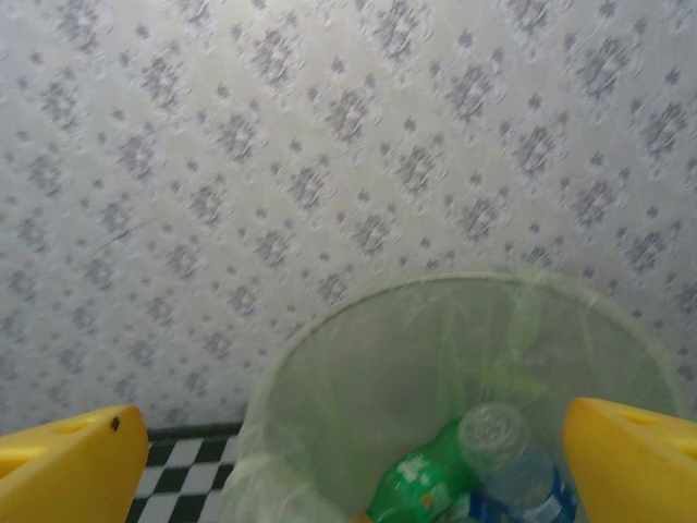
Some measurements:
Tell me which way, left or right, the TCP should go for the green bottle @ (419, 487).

right

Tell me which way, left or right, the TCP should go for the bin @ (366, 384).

right

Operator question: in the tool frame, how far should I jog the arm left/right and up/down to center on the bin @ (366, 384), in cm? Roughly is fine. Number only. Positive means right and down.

2, 21

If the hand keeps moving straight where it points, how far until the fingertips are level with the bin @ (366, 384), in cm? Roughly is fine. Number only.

25

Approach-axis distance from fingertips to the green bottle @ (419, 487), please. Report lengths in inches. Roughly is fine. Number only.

7

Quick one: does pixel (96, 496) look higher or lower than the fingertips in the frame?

lower

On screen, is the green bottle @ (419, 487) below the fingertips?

yes

